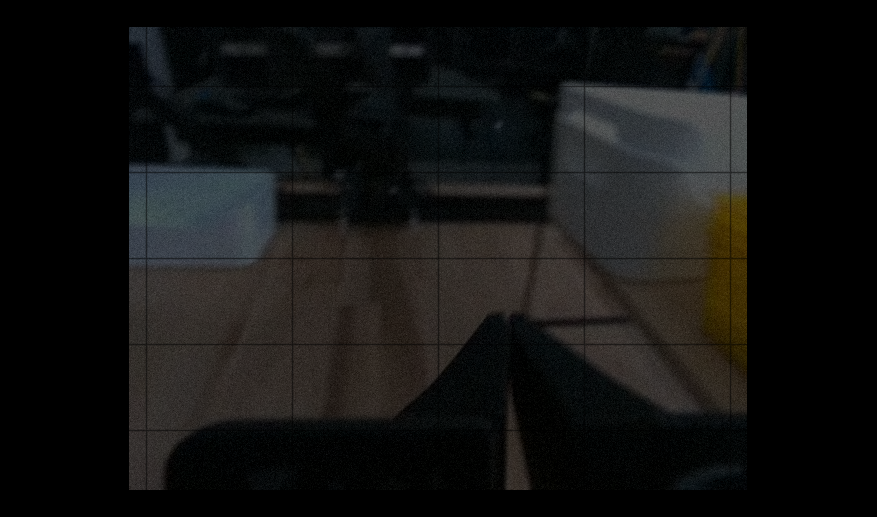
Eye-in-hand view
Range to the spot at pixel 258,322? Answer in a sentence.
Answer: The spot at pixel 258,322 lies at roughly 0.442 m from the camera.
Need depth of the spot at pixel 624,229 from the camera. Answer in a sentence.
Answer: The spot at pixel 624,229 lies at roughly 0.242 m from the camera.
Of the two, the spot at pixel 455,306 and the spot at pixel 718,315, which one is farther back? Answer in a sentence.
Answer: Comparing the spot at pixel 718,315 and the spot at pixel 455,306, the more distant object is the spot at pixel 455,306.
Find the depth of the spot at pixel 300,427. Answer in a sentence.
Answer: Looking through the camera, the spot at pixel 300,427 is about 0.036 m away.
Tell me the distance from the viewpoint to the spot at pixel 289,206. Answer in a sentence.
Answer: The scene depth at the spot at pixel 289,206 is 0.657 m.
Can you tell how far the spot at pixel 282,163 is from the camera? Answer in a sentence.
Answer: The scene depth at the spot at pixel 282,163 is 0.940 m.
